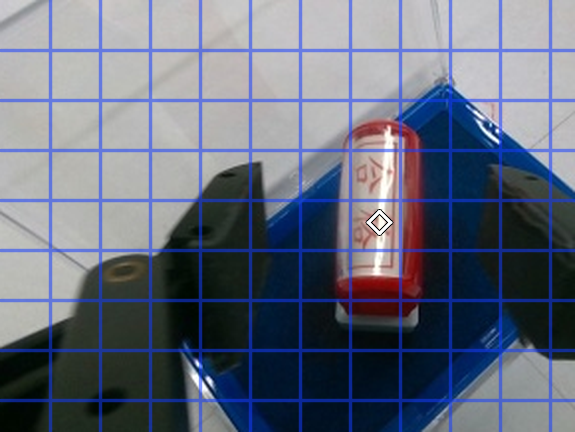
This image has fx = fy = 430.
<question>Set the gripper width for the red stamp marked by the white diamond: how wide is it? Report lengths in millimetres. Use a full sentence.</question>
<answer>In reality, the red stamp marked by the white diamond is 21 millimeters wide.</answer>
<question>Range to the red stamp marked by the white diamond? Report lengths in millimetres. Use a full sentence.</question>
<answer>The depth at the red stamp marked by the white diamond is 103 millimeters.</answer>
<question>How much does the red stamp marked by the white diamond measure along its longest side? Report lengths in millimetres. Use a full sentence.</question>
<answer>The real-world length of the red stamp marked by the white diamond comes to approximately 55 millimeters.</answer>
